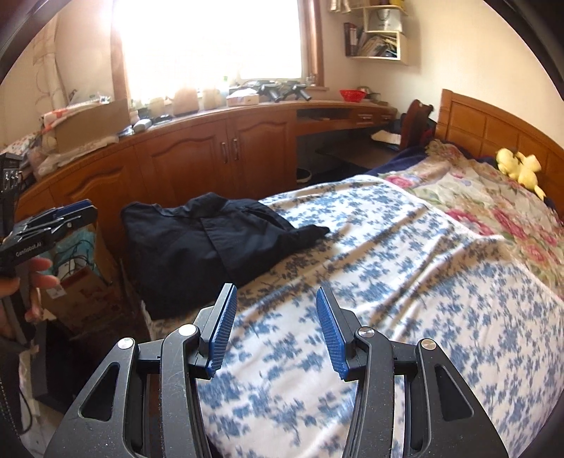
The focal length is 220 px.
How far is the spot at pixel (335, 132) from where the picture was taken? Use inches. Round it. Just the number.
55
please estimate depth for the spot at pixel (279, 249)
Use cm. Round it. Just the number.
39
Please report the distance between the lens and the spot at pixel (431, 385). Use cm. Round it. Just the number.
4
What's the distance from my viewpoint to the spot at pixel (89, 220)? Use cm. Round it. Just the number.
18
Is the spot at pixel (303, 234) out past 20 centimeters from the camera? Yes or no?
yes
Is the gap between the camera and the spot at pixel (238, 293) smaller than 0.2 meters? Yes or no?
no
